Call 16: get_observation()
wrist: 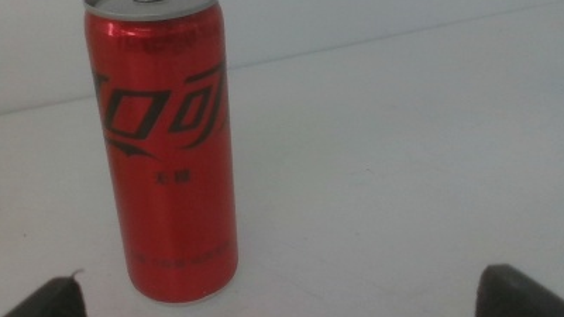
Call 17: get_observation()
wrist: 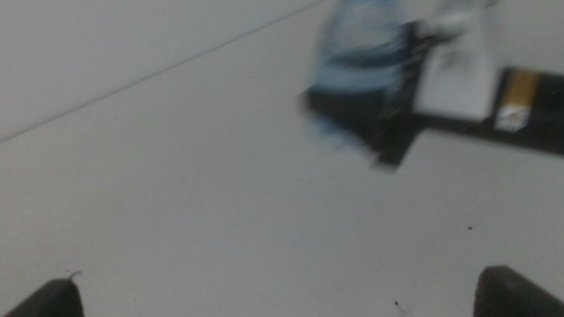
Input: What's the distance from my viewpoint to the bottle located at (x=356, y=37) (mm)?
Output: 424 mm
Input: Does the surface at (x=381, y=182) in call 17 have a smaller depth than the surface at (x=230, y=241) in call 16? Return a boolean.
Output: false
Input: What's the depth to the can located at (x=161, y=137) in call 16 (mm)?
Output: 257 mm
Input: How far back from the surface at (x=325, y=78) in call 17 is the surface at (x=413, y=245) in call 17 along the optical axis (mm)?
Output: 93 mm
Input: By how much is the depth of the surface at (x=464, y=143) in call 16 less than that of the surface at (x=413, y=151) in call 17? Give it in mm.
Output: 150 mm
